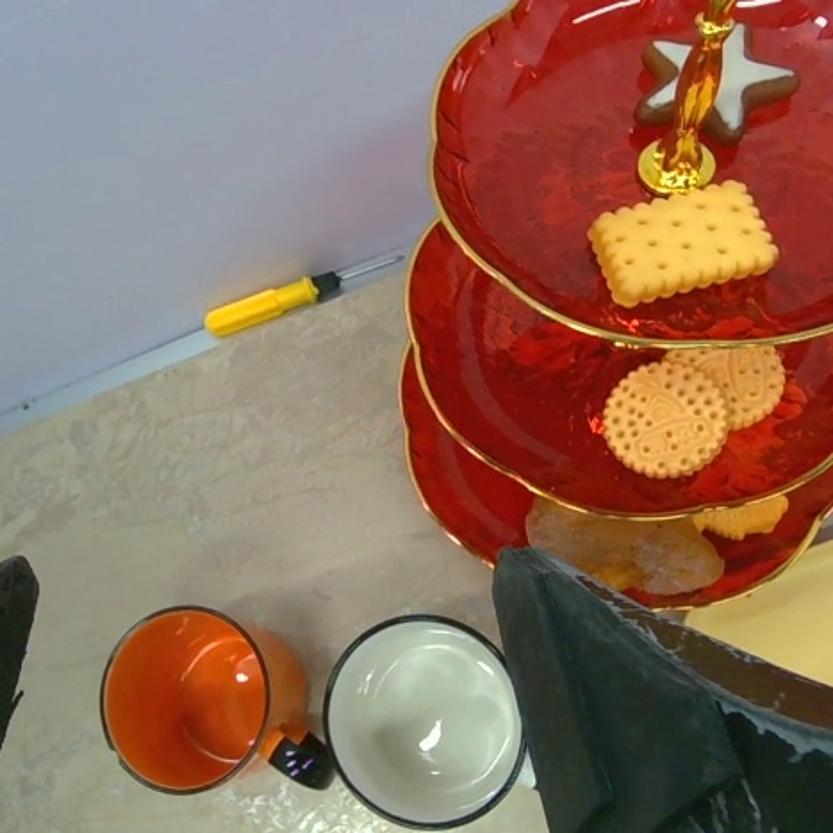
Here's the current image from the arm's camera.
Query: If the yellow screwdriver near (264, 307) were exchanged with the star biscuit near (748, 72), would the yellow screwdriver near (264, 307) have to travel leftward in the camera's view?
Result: No.
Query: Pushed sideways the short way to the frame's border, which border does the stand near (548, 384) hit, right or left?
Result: Right.
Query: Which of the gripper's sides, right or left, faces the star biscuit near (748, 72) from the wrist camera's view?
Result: Right.
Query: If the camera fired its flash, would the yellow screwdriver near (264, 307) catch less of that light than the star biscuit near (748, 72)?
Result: Yes.
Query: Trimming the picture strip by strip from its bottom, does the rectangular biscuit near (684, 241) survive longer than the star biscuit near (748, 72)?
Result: No.
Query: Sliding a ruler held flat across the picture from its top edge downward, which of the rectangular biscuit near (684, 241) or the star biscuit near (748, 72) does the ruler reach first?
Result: The star biscuit.
